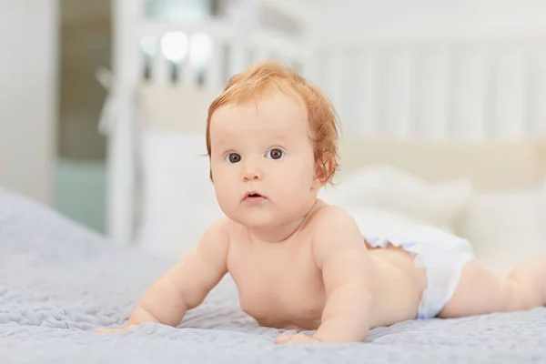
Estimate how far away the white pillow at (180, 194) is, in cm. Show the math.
Edges: (184, 132), (179, 258)
Actual span ≈ 24.0 cm
Span in pixels = √((184 - 179)² + (258 - 132)²) = 126 px
Focal length ≈ 1110 px
Distance from the camera = focal length × actual span / span in pixels = 1110 × 24.0 / 126 = 211.4 cm
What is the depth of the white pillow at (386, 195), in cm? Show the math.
Edges: (336, 179), (465, 207)
Actual span ≈ 24.4 cm
Span in pixels = √((465 - 336)² + (207 - 179)²) = 132 px
Distance from the camera = focal length × actual span / span in pixels = 1110 × 24.4 / 132 = 205.2 cm
